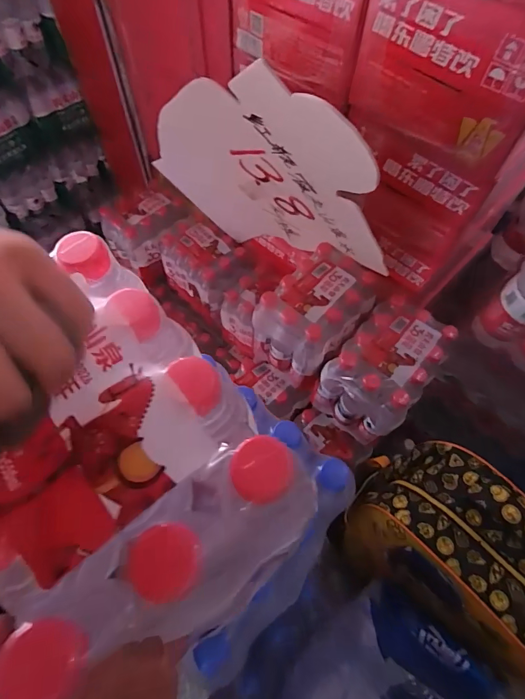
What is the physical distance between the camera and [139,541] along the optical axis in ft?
0.598

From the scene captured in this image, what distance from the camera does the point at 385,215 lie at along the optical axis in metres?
0.783

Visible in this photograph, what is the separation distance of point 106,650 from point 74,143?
157.2 cm

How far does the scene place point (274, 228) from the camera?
996 millimetres

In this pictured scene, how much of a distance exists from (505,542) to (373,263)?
0.538 meters

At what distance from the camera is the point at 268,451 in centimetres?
19.8

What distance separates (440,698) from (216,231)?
1.100 meters

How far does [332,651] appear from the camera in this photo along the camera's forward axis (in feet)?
1.503

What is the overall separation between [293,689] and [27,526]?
0.422m

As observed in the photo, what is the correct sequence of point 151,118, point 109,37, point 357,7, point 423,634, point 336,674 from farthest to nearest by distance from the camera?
point 151,118 → point 109,37 → point 357,7 → point 423,634 → point 336,674

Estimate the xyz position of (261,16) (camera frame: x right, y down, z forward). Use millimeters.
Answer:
(-2, -559, 682)

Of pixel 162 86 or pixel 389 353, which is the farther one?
pixel 162 86

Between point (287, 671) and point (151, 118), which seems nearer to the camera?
point (287, 671)

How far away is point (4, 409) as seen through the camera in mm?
170

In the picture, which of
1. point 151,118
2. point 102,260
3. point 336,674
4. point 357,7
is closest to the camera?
point 102,260

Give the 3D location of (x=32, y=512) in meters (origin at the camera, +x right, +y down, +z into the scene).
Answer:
(-0.106, 0.075, 0.187)

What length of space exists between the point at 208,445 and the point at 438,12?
24.00 inches

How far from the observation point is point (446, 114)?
57.9 centimetres

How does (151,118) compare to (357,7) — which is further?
(151,118)

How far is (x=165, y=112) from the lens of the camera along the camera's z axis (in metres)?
0.807

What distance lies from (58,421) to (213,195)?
0.909 meters

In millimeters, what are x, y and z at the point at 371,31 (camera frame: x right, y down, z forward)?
(154, -449, 574)

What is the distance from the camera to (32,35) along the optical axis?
3.599ft
